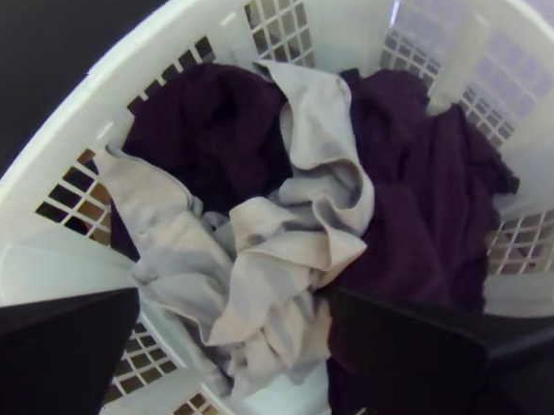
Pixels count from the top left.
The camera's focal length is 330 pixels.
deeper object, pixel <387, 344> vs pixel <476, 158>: pixel <476, 158>
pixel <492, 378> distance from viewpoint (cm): 4
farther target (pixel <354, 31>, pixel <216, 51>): pixel <354, 31>
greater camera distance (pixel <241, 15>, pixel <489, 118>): pixel <489, 118>
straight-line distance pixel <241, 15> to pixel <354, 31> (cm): 17
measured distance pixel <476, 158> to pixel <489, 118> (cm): 6
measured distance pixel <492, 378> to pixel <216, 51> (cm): 31
